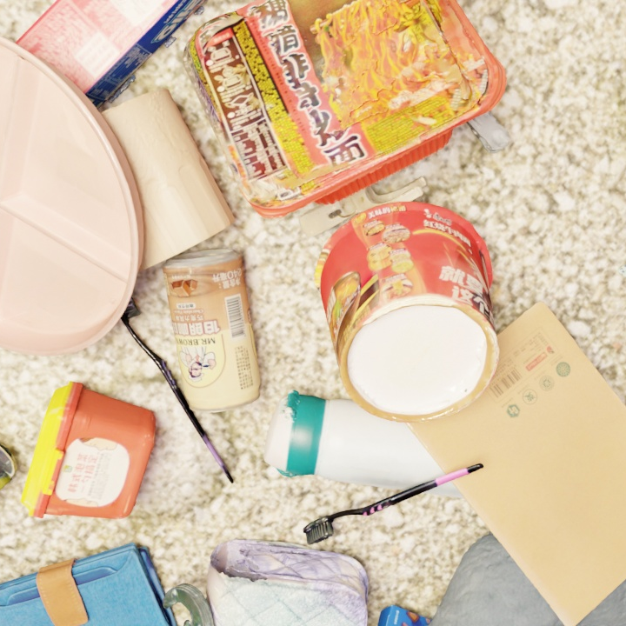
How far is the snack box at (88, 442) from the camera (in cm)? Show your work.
Edges: (80, 383), (37, 518)
Real span across the view ≈ 10.8 cm
Apparent span = √((80 − 37)² + (518 − 383)²) = 142 px
Focal length ≈ 800 px
Depth = focal length × real span ÷ apparent span = 800 × 10.8 ÷ 142 = 60.8 cm
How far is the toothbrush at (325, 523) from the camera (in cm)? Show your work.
Edges: (306, 537), (480, 463)
Real span across the view ≈ 14.8 cm
Apparent span = √((480 − 306)² + (537 − 463)²) = 189 px
Depth = focal length × real span ÷ apparent span = 800 × 14.8 ÷ 189 = 62.6 cm
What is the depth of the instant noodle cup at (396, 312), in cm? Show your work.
Edges: (406, 201), (406, 422)
Real span across the view ≈ 15.8 cm
Apparent span = 422 − 201 = 221 px
Depth = focal length × real span ÷ apparent span = 800 × 15.8 ÷ 221 = 57.2 cm
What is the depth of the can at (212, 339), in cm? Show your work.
Edges: (201, 251), (225, 410)
Real span across the view ≈ 12.2 cm
Apparent span = √((225 − 201)² + (410 − 251)²) = 161 px
Depth = focal length × real span ÷ apparent span = 800 × 12.2 ÷ 161 = 60.6 cm
